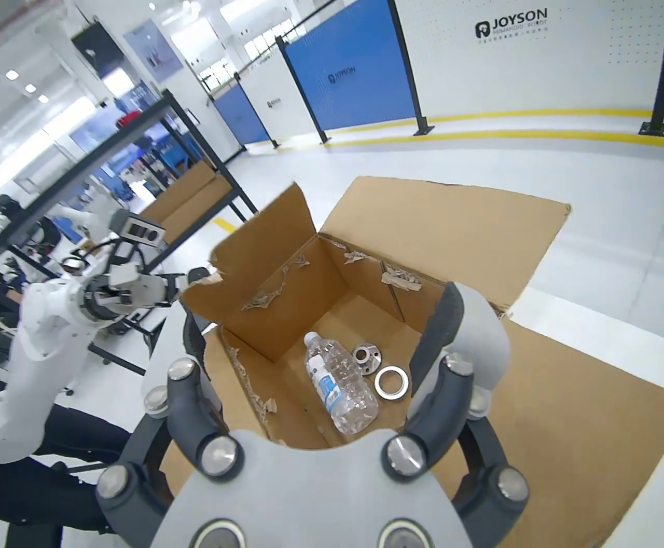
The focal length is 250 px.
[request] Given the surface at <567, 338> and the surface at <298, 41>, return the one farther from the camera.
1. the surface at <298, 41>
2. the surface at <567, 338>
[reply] 1. the surface at <298, 41>
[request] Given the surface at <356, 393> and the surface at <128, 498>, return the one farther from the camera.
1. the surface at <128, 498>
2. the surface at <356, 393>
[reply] 2. the surface at <356, 393>
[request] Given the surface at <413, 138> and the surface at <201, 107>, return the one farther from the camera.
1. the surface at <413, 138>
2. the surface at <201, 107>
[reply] 2. the surface at <201, 107>
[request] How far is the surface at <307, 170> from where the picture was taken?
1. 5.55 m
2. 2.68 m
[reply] 2. 2.68 m
